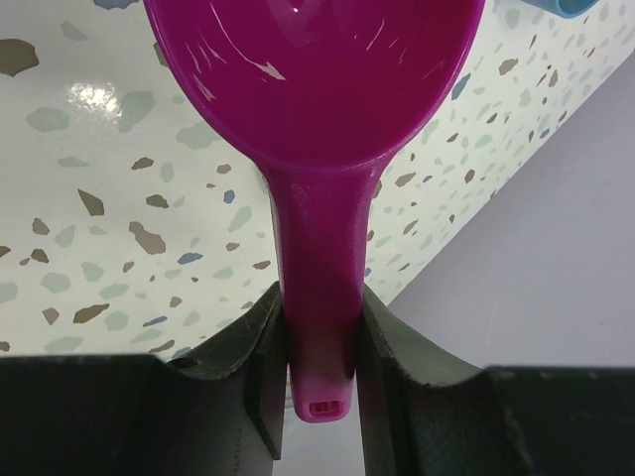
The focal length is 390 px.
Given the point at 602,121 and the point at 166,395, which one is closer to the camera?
the point at 166,395

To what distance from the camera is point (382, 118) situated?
0.080 m

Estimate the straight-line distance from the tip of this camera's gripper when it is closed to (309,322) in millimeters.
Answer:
38

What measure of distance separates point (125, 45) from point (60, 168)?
6.1cm

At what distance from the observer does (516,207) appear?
1.615ft

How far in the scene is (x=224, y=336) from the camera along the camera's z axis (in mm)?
92

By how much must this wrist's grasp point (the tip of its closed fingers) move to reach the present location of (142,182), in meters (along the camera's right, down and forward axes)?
(-0.091, -0.049, 0.048)

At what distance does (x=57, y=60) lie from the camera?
145 millimetres

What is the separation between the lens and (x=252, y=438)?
0.235 ft

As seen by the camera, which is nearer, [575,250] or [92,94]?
[92,94]

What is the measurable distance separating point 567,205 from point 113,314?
1.594 ft

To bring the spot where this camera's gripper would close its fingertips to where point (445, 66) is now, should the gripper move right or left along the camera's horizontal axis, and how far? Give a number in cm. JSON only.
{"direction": "right", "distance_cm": 2.5}

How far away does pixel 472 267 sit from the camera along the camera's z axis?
1.655ft

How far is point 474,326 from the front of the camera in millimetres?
488

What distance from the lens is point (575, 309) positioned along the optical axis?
0.437 metres

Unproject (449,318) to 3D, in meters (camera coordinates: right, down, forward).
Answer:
(0.161, 0.097, 0.505)

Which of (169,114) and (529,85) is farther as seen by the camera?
(529,85)

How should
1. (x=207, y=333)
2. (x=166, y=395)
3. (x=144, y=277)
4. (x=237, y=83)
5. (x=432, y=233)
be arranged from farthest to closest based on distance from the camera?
1. (x=432, y=233)
2. (x=207, y=333)
3. (x=144, y=277)
4. (x=237, y=83)
5. (x=166, y=395)

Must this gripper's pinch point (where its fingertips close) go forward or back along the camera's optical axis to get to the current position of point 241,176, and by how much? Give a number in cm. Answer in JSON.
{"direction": "forward", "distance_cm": 8.2}

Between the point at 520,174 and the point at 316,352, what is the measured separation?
1.549ft

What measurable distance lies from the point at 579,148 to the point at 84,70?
0.519 m

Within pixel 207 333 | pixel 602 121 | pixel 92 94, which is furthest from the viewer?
pixel 602 121

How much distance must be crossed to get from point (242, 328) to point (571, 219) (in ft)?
1.577

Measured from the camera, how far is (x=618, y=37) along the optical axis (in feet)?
1.265

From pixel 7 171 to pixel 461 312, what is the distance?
0.472m

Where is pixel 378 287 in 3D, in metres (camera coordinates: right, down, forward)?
(0.061, 0.049, 0.449)

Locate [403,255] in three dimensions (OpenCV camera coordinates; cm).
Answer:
(8.6, 1.2, 43.1)
